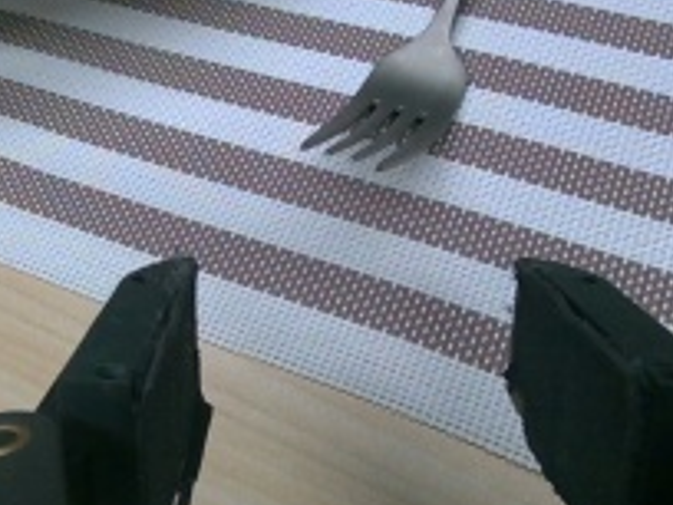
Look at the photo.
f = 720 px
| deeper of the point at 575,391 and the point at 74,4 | the point at 74,4 |
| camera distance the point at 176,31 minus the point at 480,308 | 4.6 cm |
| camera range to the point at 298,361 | 14.7 cm |
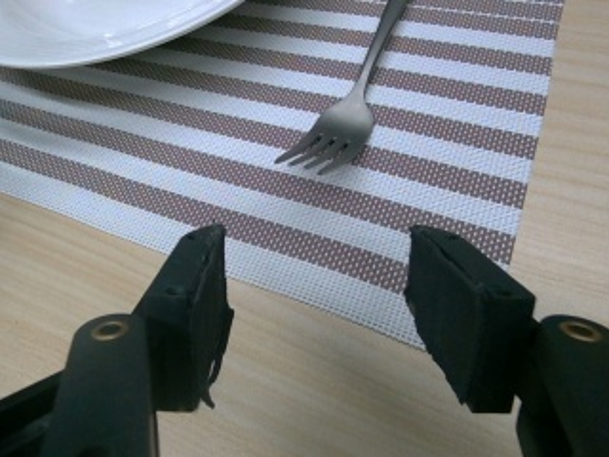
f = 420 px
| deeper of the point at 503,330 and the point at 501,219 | the point at 501,219 |
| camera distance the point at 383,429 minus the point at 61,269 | -3.7 cm |
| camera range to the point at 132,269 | 15.7 cm |
